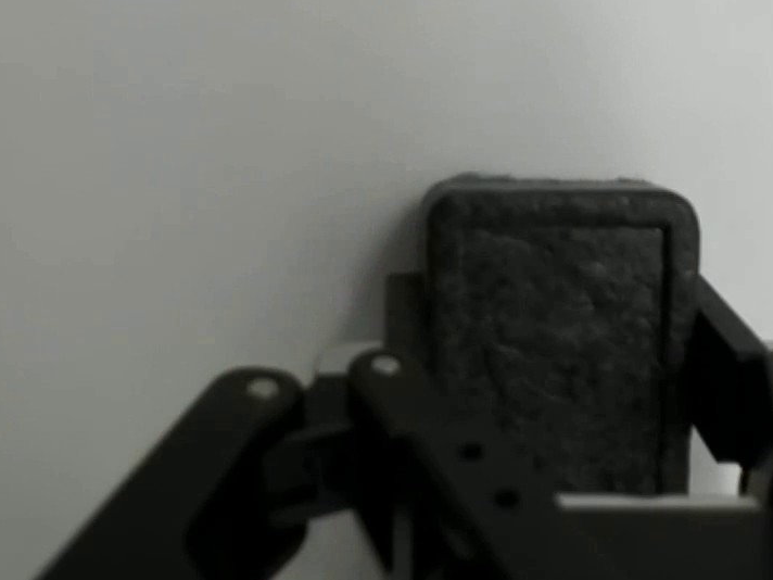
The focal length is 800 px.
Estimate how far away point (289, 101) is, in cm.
18.0
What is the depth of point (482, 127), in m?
0.179
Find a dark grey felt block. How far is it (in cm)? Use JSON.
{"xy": [559, 267], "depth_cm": 14.6}
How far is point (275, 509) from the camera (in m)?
0.115
